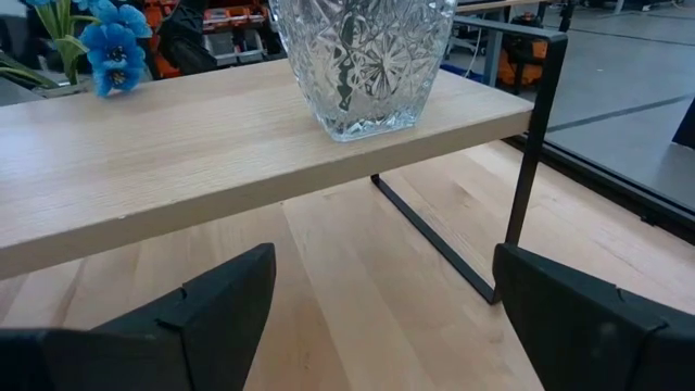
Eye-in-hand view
How far is point <267, 82> from point <583, 298>? (in cm) Format: JSON
Answer: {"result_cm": 23.6}
Now determine: point <516, 99> or point <450, 293>, which is farther from the camera? Format: JSON
Answer: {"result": "point <450, 293>"}
Tell me how far into the scene point <636, 167> sits, measured from the camera. (in cm) Format: JSON
Answer: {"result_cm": 190.5}
depth of point <267, 82>
(in cm) Format: JSON
Answer: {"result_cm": 25.4}
Calculate the distance from point <636, 167> to point <516, 99>. (in cm) Format: JSON
Answer: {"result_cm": 227.5}
What's the range from the camera to point <41, 203>? (in cm) Format: JSON
Answer: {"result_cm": 13.2}
Between point <468, 169> and point <41, 203>, what's the distance? (in cm) Format: JSON
Answer: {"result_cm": 38.9}
